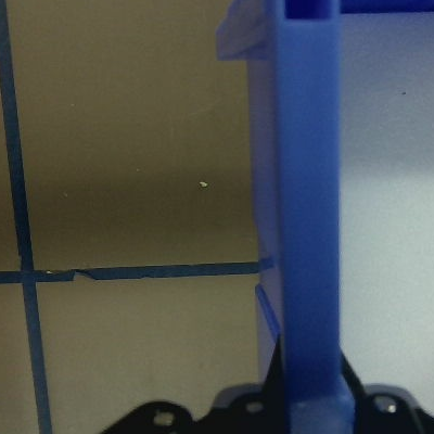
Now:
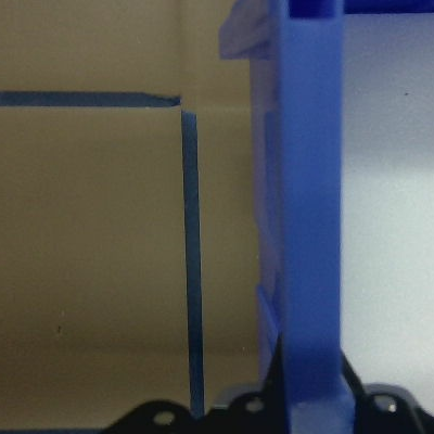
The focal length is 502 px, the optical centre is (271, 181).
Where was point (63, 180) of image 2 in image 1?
out of view
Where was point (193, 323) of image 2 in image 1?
[13, 151]
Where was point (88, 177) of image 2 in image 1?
out of view
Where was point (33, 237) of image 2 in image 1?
out of view
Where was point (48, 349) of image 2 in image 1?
out of view
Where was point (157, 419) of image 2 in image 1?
on the gripper
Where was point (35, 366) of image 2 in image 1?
out of view
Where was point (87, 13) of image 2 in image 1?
out of view
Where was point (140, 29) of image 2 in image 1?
out of view
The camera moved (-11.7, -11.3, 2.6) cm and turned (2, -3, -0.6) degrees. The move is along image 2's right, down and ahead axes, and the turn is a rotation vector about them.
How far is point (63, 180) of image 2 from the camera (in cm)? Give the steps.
Match in image 1: out of view, so can't triangulate
Estimated depth ~ 33.9 cm
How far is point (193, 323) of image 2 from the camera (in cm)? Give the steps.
Match in image 1: (13, 151)
Lens distortion: small
Corrected for the turn = (13, 151) rotated by (-2, 3, 0.6) degrees = (46, 167)
Parallax in y = 167 - 323 = -156 px
Pixels from centre = 167 - 181 = -14 px
Depth = (focal length * move down - pixels from centre * move ahead) / parallax = (502 * (-11.3) - (-14) * 2.6) / (-156) = (-5672.6 - (-36.4)) / (-156) = -5636.2 / (-156) = 36.1 cm
